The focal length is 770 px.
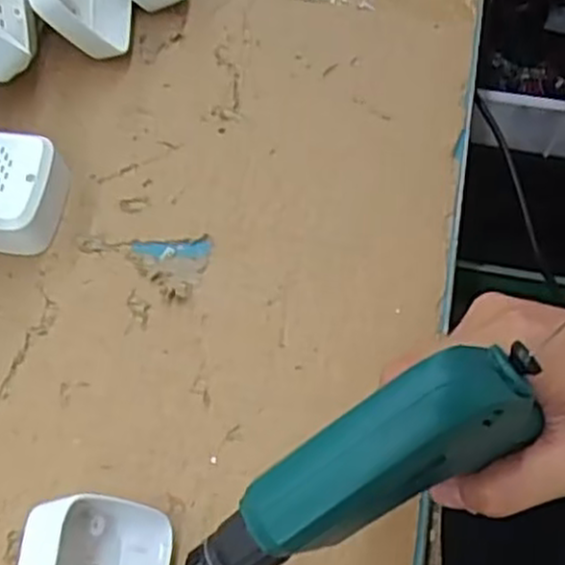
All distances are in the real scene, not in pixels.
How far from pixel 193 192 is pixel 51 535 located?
7.53 inches

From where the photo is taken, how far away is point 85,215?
15.33 inches

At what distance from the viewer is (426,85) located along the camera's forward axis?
1.410 feet

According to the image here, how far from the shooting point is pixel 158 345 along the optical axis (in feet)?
1.178

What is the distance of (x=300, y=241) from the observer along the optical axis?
15.22 inches

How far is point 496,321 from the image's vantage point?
0.281 m

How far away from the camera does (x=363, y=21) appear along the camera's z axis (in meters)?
0.452

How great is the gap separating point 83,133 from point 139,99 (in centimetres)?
3.8

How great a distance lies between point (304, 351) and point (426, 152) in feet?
0.431

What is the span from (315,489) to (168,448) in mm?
125

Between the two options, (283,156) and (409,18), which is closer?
(283,156)

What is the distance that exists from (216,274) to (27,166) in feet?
0.342

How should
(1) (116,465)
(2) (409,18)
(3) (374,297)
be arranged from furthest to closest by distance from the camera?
1. (2) (409,18)
2. (3) (374,297)
3. (1) (116,465)

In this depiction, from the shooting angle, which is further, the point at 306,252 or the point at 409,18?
the point at 409,18

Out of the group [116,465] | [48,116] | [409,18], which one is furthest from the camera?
[409,18]

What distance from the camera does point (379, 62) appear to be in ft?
1.433

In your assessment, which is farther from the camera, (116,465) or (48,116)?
(48,116)

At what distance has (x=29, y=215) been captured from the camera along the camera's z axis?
361 mm

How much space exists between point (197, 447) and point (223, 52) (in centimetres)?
22.6

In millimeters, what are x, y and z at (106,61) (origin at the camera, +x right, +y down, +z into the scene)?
(-97, -120, 431)

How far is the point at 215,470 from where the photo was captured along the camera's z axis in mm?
334

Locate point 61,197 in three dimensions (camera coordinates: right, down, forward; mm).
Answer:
(-111, -42, 387)

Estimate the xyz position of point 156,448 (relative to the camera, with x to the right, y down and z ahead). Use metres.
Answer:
(-0.056, 0.074, 0.336)
